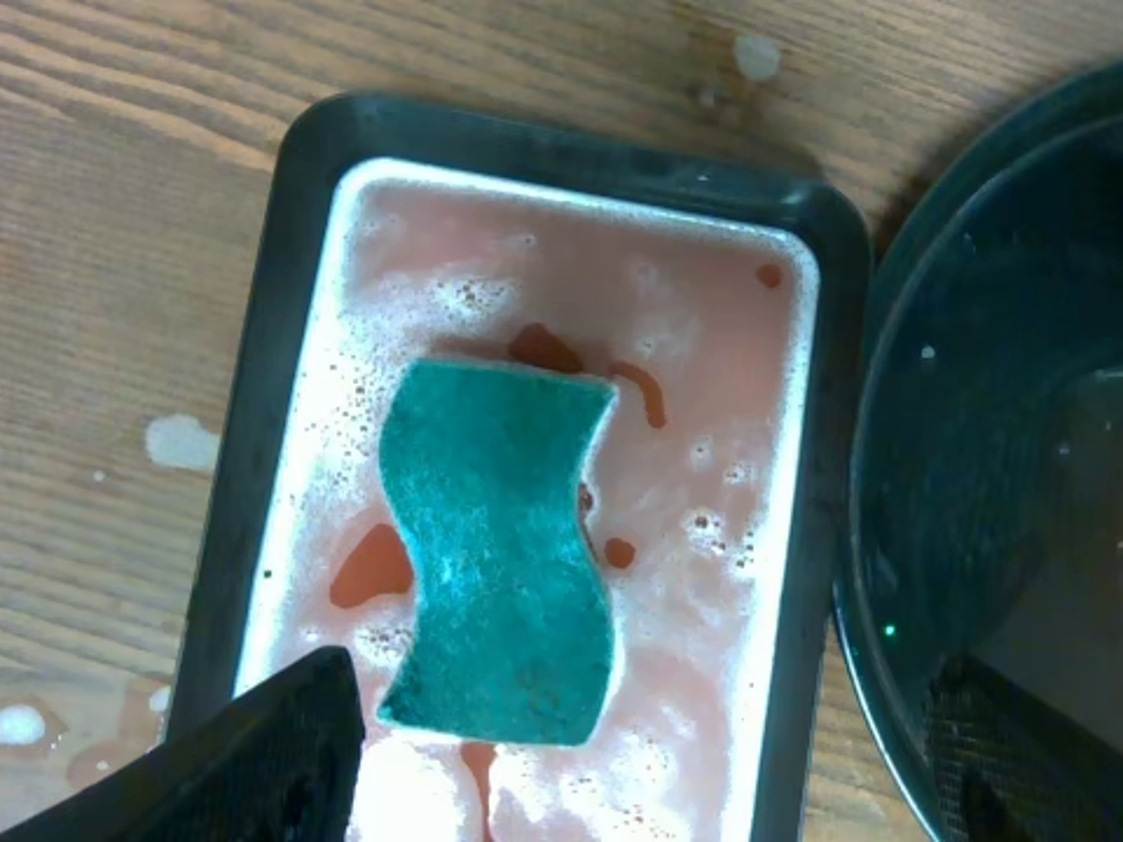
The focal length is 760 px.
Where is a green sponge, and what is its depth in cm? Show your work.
Location: (490, 429)
Edges: (494, 739), (497, 367)
Size in the image = √((497 - 494)² + (739 - 367)²) = 372 px
Physical size ≈ 11.3 cm
Depth = focal length · physical size / size in the image = 760 · 11.3 / 372 = 23.1 cm
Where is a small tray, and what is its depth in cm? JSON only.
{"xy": [412, 167], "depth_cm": 26.0}
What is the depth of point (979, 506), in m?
0.281
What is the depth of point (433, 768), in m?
0.248
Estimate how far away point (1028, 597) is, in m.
0.281
